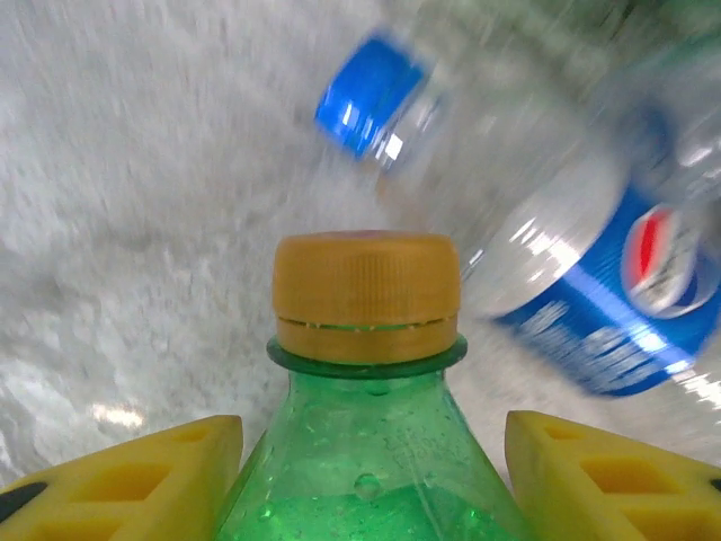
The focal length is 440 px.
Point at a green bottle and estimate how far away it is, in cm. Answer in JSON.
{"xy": [368, 455], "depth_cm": 6.5}
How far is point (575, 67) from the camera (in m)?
0.163
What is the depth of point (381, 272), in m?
0.065
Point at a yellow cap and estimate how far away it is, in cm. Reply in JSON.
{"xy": [364, 298], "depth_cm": 6.5}
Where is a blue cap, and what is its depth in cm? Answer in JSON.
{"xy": [381, 73], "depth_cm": 10.7}
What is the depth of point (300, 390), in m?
0.073
